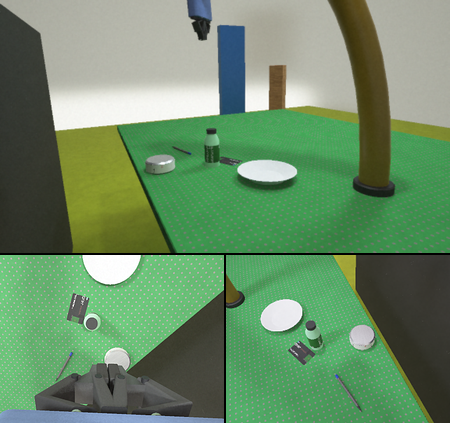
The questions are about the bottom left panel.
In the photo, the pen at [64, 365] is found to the left of the gripper.
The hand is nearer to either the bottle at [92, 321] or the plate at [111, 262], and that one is the bottle.
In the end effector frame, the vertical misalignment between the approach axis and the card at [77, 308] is 1.9 cm up.
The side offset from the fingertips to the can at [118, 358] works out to 6.3 cm right.
